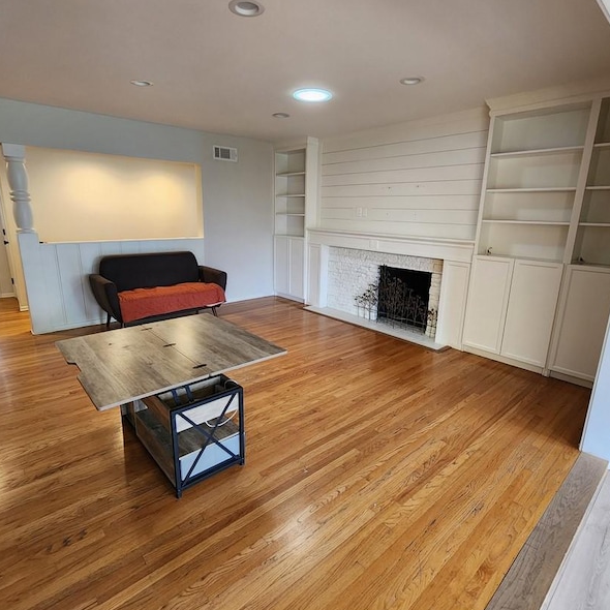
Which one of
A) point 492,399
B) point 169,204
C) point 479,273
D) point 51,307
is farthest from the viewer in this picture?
point 169,204

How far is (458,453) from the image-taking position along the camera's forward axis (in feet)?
7.43

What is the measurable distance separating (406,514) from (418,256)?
3007 mm

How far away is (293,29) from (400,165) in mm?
2588

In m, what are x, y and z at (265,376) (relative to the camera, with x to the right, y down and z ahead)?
(-0.35, 0.63, 3.28)

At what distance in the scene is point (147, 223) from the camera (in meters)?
6.77

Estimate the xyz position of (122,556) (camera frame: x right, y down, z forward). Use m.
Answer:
(-0.77, 1.07, 1.59)

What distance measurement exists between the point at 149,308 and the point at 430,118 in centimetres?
376

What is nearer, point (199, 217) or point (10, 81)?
point (10, 81)

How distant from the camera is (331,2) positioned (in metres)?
1.85

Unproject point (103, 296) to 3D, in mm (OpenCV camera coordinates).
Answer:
(-2176, -96, 4046)

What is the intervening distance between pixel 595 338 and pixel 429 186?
2206 mm

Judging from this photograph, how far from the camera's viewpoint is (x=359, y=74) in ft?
9.16

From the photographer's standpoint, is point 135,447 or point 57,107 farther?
point 57,107

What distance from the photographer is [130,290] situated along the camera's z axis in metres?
4.57

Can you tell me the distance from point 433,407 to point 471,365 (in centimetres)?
104

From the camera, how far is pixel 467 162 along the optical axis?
377 cm

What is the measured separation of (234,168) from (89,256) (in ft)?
7.67

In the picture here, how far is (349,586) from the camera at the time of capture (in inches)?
57.8

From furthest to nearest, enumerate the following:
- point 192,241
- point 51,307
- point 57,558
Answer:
1. point 192,241
2. point 51,307
3. point 57,558

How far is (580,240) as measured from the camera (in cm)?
315

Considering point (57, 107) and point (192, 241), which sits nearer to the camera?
point (57, 107)

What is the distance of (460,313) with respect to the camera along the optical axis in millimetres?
3890
